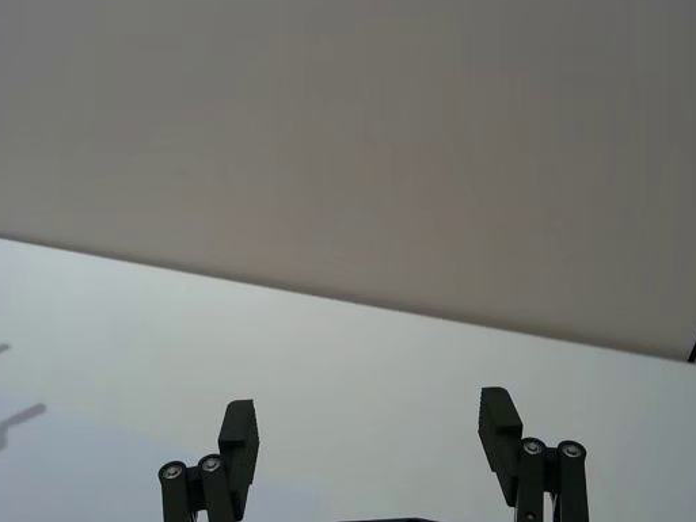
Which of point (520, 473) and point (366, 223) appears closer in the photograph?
point (520, 473)

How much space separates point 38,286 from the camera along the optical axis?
0.483 metres

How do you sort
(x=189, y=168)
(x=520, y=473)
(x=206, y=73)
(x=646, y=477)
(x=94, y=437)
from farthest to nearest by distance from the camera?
(x=189, y=168) > (x=206, y=73) > (x=94, y=437) > (x=646, y=477) > (x=520, y=473)

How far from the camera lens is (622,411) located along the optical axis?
0.352 metres

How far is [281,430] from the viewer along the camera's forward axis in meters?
0.342

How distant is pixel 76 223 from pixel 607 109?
0.466 m

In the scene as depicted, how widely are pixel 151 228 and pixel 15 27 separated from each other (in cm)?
18.7

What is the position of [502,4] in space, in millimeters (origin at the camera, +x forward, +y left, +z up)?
(310, -89, 148)

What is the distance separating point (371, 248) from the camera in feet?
1.413

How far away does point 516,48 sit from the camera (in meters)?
0.320

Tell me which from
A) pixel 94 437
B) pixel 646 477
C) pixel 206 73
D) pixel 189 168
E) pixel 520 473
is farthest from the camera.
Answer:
pixel 189 168

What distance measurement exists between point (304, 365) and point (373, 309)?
0.274 ft

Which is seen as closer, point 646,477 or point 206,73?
point 646,477

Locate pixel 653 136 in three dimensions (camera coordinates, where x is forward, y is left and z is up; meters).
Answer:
(0.322, -0.185, 0.076)

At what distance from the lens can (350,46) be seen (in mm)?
350

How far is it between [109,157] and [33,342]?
165 mm

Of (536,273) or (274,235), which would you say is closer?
(536,273)

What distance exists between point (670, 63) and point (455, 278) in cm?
20.0

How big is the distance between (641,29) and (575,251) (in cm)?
14.7

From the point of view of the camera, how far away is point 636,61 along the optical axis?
304mm

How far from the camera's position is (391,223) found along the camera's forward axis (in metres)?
0.412

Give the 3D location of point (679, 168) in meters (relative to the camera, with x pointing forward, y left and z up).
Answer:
(0.326, -0.204, 0.057)

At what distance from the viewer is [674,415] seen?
1.142 ft
